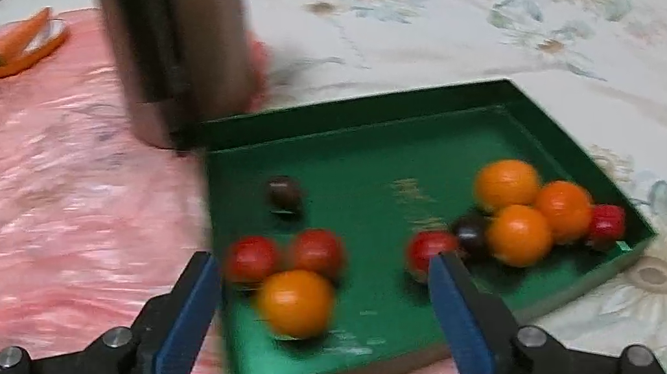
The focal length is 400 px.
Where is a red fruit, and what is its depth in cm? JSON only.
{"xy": [255, 257], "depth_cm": 21.6}
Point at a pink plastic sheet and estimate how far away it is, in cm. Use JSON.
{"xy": [74, 220], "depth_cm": 26.8}
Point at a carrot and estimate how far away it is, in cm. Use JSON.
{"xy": [6, 47], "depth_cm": 46.7}
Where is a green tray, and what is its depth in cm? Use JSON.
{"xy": [387, 167], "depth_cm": 31.4}
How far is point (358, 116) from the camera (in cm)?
34.8
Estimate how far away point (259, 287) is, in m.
0.216
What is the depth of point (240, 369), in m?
0.189
